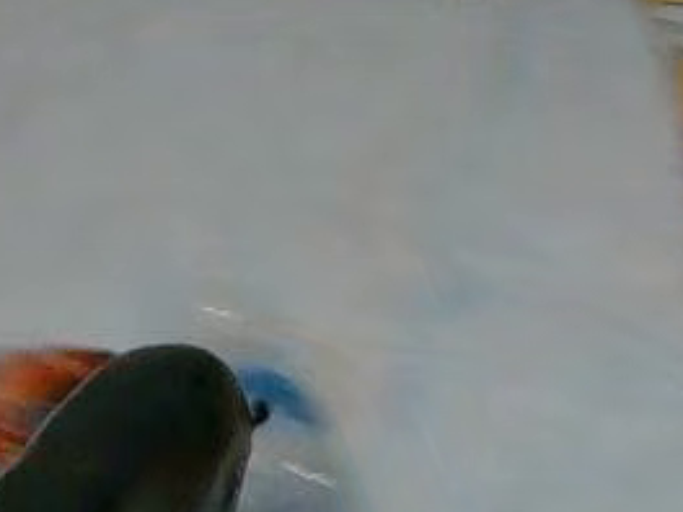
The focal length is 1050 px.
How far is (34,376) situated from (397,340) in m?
0.149

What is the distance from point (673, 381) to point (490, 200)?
20.1cm

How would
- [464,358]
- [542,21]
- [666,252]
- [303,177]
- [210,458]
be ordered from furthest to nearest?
[542,21] > [303,177] > [666,252] > [464,358] > [210,458]

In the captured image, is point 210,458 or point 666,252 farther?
point 666,252

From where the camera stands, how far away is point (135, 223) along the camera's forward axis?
0.587 m

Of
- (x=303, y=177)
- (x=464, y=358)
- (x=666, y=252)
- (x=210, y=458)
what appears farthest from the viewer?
(x=303, y=177)

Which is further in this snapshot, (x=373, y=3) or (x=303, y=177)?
(x=373, y=3)

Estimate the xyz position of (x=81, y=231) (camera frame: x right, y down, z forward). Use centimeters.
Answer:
(-13.4, -1.1, 58.1)

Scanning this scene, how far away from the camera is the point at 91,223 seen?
23.12 inches

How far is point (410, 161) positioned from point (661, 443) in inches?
12.12

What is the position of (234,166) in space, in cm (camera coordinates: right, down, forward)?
(-6.3, -5.1, 65.7)

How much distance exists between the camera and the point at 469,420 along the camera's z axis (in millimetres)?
415

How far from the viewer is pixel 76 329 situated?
48.8 centimetres

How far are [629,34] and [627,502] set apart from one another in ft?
2.053

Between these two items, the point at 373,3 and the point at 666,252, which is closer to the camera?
the point at 666,252

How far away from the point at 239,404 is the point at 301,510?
0.746 ft

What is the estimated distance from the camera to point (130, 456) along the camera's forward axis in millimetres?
81

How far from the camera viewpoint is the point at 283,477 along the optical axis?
32.4 centimetres

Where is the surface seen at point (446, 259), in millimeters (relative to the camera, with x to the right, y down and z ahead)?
(53, 3, 544)

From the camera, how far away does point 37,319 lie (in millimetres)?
496

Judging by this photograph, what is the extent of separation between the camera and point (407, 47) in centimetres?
87.0

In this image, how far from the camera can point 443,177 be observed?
643 mm
